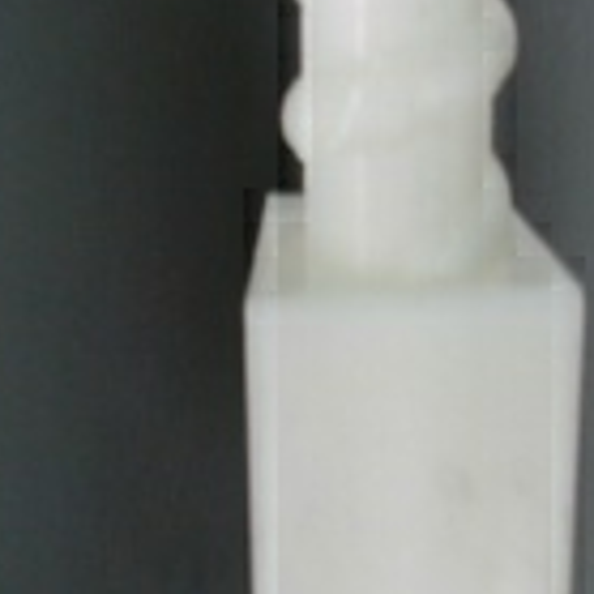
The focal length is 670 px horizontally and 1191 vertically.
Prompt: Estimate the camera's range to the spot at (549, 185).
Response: About 4.8 inches from the camera.

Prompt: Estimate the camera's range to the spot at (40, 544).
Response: About 5.5 inches from the camera.

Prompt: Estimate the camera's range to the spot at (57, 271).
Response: About 5.1 inches from the camera.

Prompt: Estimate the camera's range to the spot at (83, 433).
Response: About 5.3 inches from the camera.

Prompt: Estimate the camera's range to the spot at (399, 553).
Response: About 2.6 inches from the camera.

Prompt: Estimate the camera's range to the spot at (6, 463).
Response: About 5.3 inches from the camera.

